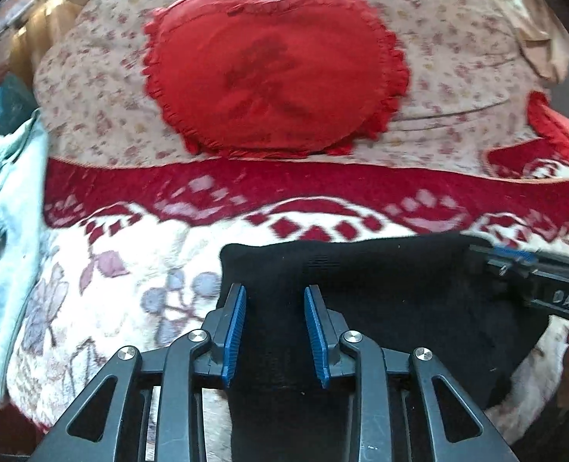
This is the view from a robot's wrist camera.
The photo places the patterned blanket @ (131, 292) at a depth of 17.9 cm.
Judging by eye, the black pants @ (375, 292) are 13.1 cm from the camera.
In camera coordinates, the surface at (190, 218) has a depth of 22.7 cm.
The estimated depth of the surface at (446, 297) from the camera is 12.8 cm.
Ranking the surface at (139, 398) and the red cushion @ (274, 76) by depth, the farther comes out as the red cushion @ (274, 76).
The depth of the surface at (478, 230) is 21.7 cm.
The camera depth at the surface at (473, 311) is 11.9 cm.
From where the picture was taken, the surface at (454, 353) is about 10.5 cm away.
